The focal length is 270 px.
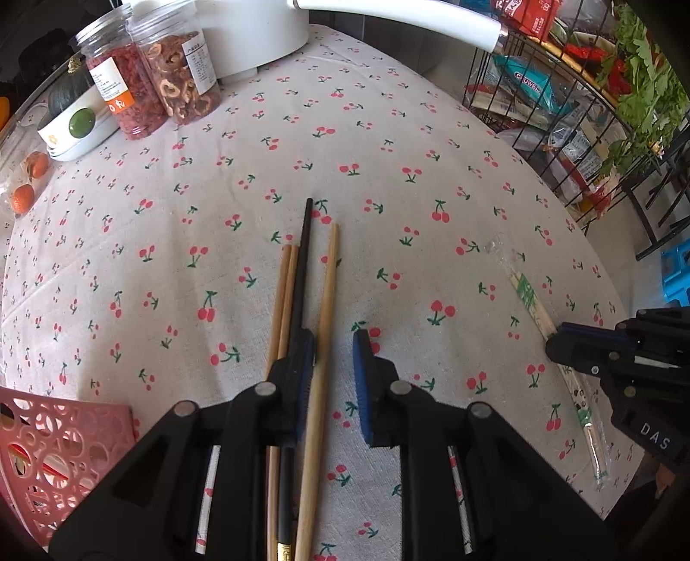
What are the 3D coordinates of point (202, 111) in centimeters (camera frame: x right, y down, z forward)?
(-12.3, -15.1, 19.4)

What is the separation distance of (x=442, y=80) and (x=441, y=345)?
1.08 metres

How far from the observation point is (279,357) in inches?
4.78

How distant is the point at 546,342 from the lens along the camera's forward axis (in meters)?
0.12

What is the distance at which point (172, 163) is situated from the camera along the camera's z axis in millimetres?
174

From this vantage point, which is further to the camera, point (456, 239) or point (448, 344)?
point (456, 239)

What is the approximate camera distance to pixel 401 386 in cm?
8.0

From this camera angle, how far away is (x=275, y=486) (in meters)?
0.09

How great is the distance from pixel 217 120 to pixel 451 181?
204 millimetres

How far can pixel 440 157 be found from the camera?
0.577 feet

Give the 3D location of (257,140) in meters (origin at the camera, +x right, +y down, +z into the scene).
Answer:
(-0.059, -0.102, 0.182)

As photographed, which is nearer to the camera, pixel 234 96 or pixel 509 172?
pixel 509 172

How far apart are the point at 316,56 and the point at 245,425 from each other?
35.3 centimetres

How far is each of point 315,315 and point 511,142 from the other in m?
0.38

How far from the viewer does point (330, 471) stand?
10.0 centimetres

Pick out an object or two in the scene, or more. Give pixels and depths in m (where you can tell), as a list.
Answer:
- white bowl (74, 129)
- long handle (409, 17)
- cherry-print tablecloth (387, 172): 0.169 m
- pink perforated basket (55, 440)

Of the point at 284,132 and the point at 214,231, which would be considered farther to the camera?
the point at 284,132

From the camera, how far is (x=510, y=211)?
0.16 m
